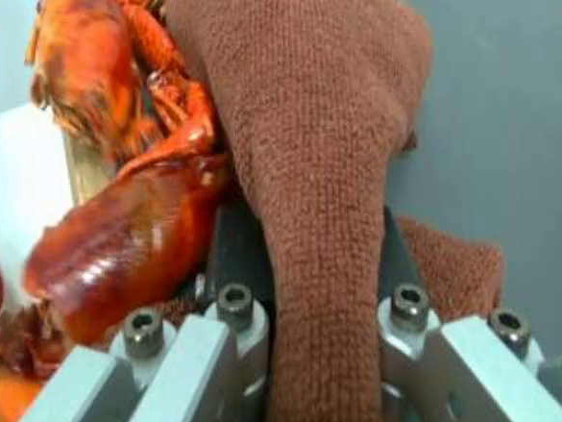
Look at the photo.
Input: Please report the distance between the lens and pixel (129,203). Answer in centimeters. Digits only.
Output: 12.0
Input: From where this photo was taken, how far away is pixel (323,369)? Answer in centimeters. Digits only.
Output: 8.9
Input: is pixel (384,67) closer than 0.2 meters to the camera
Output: yes
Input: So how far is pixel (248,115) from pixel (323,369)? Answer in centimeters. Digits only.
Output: 5.1
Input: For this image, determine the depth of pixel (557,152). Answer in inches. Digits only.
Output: 9.6
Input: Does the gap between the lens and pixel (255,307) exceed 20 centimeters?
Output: no
